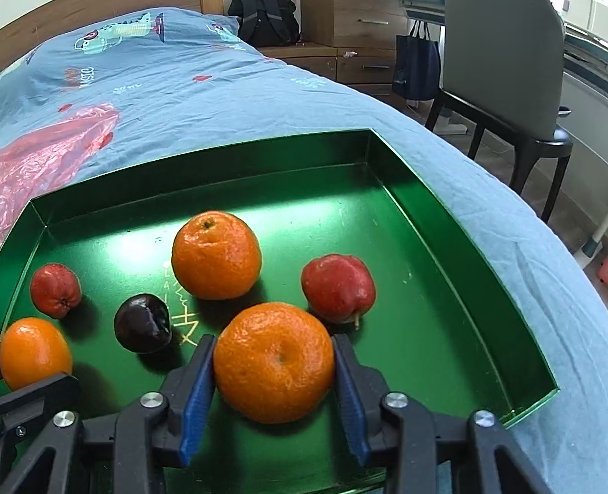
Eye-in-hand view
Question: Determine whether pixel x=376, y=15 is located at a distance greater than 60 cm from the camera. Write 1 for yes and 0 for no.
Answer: 1

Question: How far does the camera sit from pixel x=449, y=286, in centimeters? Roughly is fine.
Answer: About 16 cm

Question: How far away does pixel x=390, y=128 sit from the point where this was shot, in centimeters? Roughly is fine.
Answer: About 30 cm

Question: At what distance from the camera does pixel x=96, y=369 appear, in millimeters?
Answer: About 120 mm

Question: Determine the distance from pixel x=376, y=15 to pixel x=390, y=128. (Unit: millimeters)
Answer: About 1446 mm

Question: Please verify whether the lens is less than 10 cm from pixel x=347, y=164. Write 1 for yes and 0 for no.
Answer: 0

